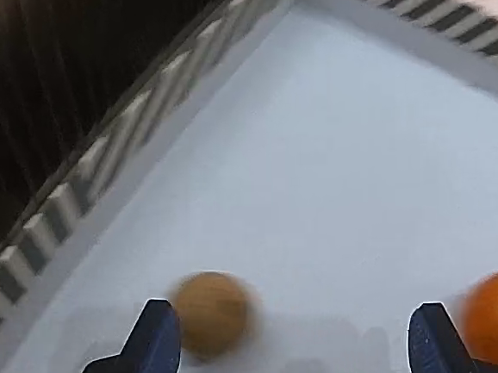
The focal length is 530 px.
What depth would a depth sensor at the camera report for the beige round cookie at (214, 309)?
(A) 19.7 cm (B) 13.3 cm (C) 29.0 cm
(B) 13.3 cm
